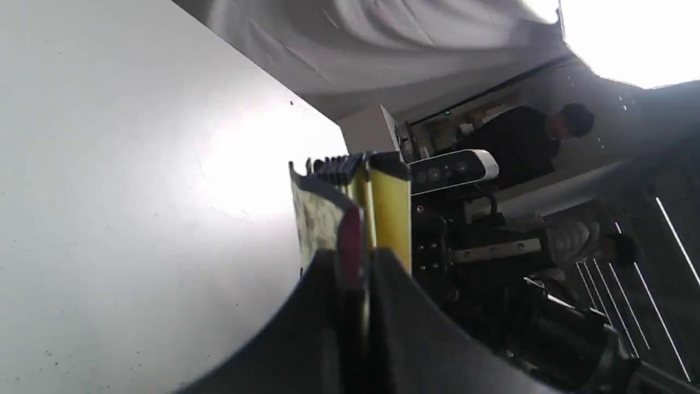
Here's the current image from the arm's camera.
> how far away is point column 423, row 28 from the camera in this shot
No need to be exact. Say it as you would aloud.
Two thousand one hundred thirty-six millimetres.
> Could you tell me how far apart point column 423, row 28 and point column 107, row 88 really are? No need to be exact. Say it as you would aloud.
One thousand nine hundred seventy-five millimetres.
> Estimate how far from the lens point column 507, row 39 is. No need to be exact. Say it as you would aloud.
Two thousand six hundred five millimetres.
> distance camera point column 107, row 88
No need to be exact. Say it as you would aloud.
Three hundred four millimetres.
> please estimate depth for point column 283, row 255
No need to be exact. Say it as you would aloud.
Four hundred forty-one millimetres.
